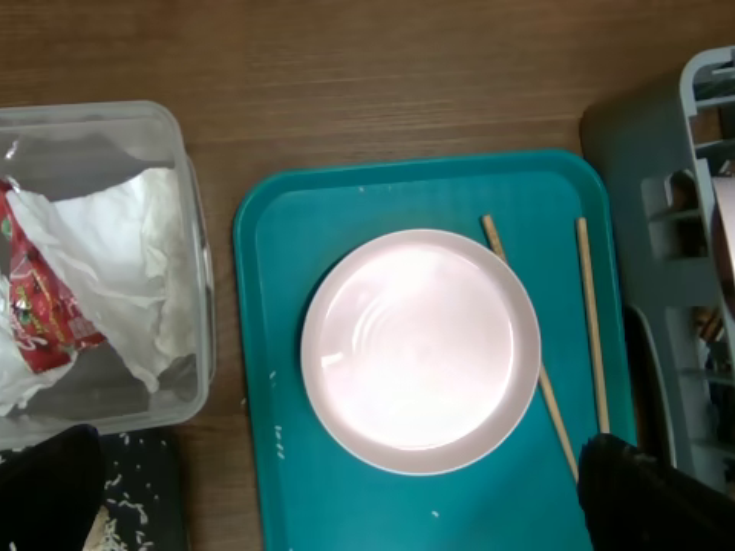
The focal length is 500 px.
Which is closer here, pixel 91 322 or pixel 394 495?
pixel 91 322

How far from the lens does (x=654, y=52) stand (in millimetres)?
445

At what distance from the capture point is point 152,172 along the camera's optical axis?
14.14 inches

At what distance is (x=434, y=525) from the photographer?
0.397 meters

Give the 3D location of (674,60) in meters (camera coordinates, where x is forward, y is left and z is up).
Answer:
(0.448, -0.270, 0.190)

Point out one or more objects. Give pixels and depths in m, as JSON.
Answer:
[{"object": "teal tray", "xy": [274, 306], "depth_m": 0.383}]

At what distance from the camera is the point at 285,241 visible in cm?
38.6

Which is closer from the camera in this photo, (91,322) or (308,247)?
(91,322)

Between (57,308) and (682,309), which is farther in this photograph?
(682,309)

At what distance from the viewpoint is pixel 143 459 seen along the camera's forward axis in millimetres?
358

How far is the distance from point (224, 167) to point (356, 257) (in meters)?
0.124

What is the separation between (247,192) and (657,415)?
0.377 m

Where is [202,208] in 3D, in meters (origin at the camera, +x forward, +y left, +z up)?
(0.381, 0.128, 0.052)

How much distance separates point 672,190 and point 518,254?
11.6 centimetres

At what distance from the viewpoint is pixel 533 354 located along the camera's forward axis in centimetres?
39.9

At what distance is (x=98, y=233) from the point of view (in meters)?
0.344

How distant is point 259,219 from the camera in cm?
38.3

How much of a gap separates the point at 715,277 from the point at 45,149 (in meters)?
0.466
